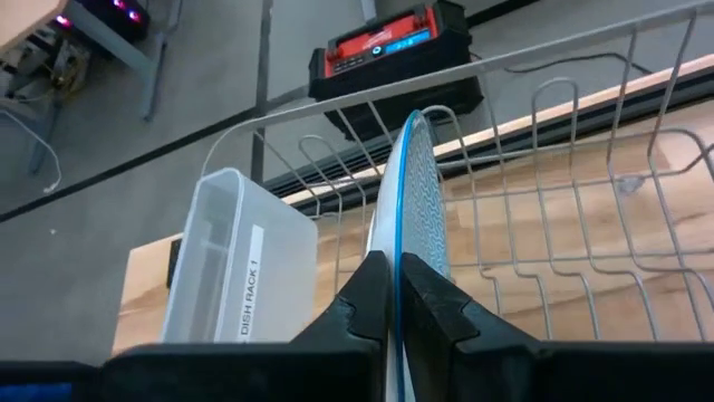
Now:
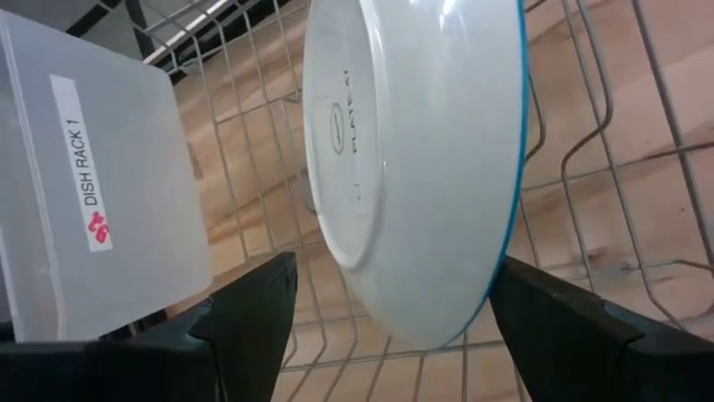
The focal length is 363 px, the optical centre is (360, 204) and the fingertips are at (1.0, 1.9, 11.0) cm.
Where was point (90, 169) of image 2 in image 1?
[252, 302]
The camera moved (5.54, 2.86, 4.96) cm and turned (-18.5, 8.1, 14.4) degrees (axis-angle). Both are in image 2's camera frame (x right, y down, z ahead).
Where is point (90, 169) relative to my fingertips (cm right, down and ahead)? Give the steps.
Same point in image 1: (252, 302)
Lens distortion: small
Corrected for the turn = (252, 302) rotated by (18.5, -8.1, -14.4) degrees = (214, 215)
Shift in x = 214 - 90 = 124 px
Pixels from centre = 214 - 360 = -146 px
Depth = (focal length * move right - pixels from centre * move ahead) / shift = (363 * 5.54 - (-146) * 4.96) / 124 = (2011.02 - (-724.16)) / 124 = 2735.18 / 124 = 22.1 cm
Right of the camera ≈ -16.7 cm
Down from the camera ≈ -2.2 cm
From the fingertips = (right, down, depth) - fingertips = (-16.7, -2.2, 22.1) - (1.0, 1.9, 11.0) = (-17.7, -4.1, 11.1) cm
Between the fingers? no
